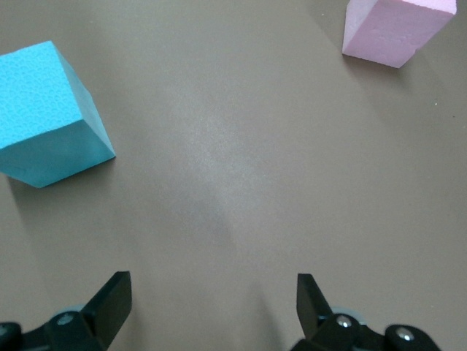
[INFO] the table block @ (384, 32) target offset from the gripper tips: right by 142 mm, then up by 174 mm, then forward by 99 mm
[INFO] gripper translation to the sky-blue block @ (54, 138): left by 97 mm, then up by 81 mm, then forward by 14 mm
